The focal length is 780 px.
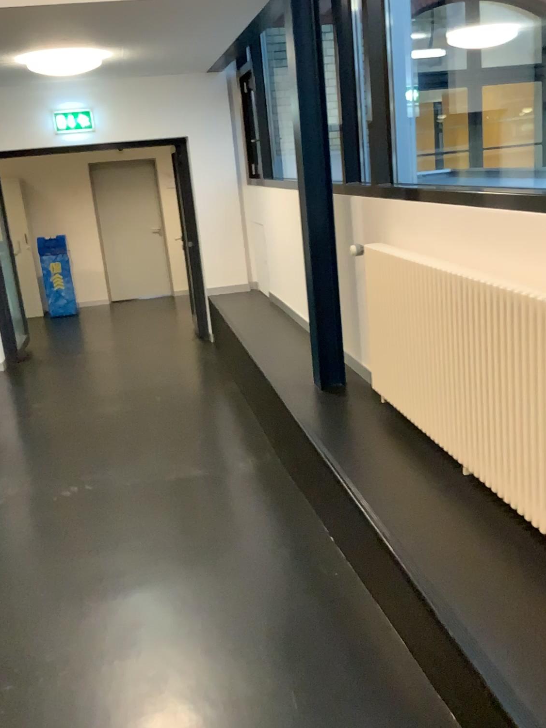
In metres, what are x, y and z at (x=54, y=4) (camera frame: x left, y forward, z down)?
(1.09, 3.91, -1.80)

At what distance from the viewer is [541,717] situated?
1.75 m

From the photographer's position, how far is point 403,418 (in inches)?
143

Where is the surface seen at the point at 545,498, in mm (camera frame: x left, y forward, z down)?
(-817, 2304, 404)

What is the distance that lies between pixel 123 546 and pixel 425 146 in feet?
8.58

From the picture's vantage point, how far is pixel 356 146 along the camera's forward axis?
3967mm

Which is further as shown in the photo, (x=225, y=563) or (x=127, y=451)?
(x=127, y=451)

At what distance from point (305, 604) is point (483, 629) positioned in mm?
961

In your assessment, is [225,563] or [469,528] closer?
[469,528]

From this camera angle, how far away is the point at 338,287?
434 cm

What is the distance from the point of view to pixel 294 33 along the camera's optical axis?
161 inches

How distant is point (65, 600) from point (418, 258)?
199 centimetres

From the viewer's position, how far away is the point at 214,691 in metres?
2.44

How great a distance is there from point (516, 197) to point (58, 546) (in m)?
2.60

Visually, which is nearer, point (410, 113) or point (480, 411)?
point (480, 411)

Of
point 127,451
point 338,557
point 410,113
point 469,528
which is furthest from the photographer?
point 127,451

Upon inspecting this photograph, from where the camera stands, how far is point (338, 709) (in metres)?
2.28

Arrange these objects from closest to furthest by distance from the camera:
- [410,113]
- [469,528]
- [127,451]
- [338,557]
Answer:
[469,528], [338,557], [410,113], [127,451]

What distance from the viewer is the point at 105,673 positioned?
2.62m

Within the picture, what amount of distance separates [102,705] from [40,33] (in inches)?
147

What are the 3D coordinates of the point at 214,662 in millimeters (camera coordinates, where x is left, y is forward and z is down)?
(194, 2605, 993)

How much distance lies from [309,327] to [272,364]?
0.50 m

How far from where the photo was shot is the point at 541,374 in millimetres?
2219
